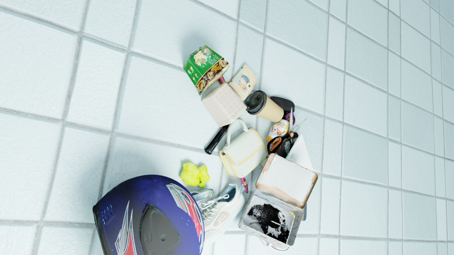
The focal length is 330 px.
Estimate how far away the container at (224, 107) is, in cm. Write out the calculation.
Edge pixels: (212, 89), (235, 120)
Real span ≈ 12.6 cm
Apparent span = √((235 - 212)² + (120 - 89)²) = 39 px
Depth = focal length × real span / apparent span = 330 × 12.6 / 39 = 106.6 cm
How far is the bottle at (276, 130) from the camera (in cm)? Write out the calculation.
Edge pixels: (265, 137), (289, 124)
Real span ≈ 9.9 cm
Apparent span = √((289 - 265)² + (137 - 124)²) = 27 px
Depth = focal length × real span / apparent span = 330 × 9.9 / 27 = 121.0 cm
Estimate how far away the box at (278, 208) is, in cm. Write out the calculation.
Edge pixels: (297, 164), (263, 240)
Real span ≈ 27.1 cm
Apparent span = √((297 - 263)² + (240 - 164)²) = 83 px
Depth = focal length × real span / apparent span = 330 × 27.1 / 83 = 107.7 cm
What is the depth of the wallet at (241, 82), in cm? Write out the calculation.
Edge pixels: (253, 72), (235, 92)
Real span ≈ 9.7 cm
Apparent span = √((253 - 235)² + (92 - 72)²) = 27 px
Depth = focal length × real span / apparent span = 330 × 9.7 / 27 = 118.6 cm
